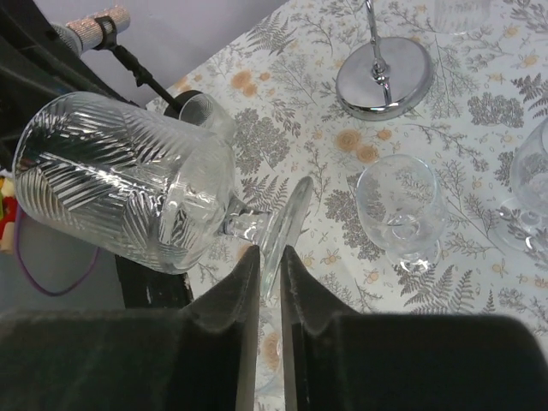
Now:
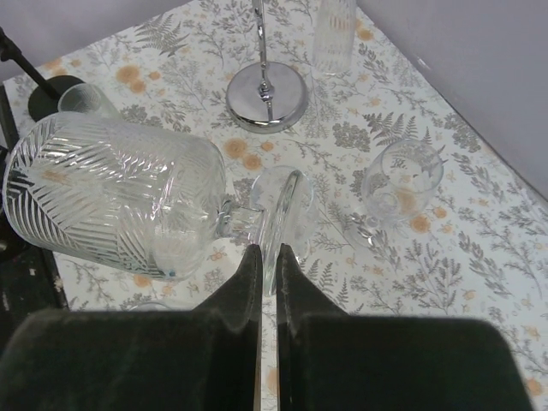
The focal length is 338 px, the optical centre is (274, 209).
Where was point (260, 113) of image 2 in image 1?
[376, 98]
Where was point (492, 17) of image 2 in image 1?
out of view
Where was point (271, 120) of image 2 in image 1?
[388, 104]
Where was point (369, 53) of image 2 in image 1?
[519, 0]
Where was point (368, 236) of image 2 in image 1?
[525, 237]
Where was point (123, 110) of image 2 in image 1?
[237, 115]
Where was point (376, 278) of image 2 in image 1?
[539, 293]
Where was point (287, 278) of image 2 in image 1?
on the gripper
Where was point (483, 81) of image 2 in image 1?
out of view
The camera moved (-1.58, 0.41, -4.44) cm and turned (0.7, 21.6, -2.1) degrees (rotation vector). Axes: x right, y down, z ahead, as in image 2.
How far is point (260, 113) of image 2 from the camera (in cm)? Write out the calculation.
Same point in image 1: (376, 98)
Lens distortion: small
Without the rotation = (376, 98) rotated by (-0.7, -21.6, 2.1) degrees = (249, 108)
Disparity in x = 249 - 260 = -11 px
Pixels from centre = 249 - 274 = -25 px
Depth = (focal length · move right - pixels from centre · move ahead) / disparity = (338 · (-1.58) - (-25) · (-4.44)) / (-11) = (-534.04 - 111) / (-11) = -645.04 / (-11) = 58.6 cm
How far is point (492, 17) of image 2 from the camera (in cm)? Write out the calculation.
Same point in image 1: out of view, so can't triangulate
Depth ≈ 46.8 cm
